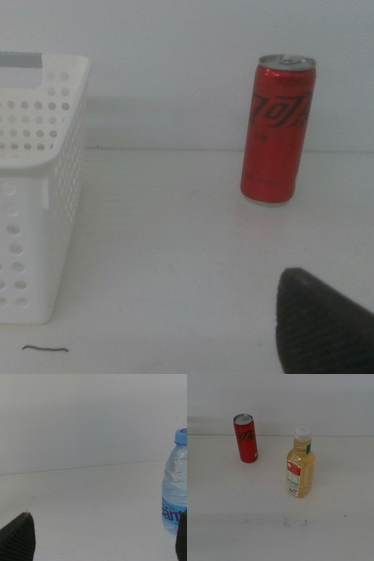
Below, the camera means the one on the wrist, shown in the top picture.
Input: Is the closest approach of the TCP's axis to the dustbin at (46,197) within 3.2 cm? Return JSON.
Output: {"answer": false}
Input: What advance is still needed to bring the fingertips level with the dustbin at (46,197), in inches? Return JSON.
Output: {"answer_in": 6.5}
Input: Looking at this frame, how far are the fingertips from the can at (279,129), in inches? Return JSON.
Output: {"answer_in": 14.8}
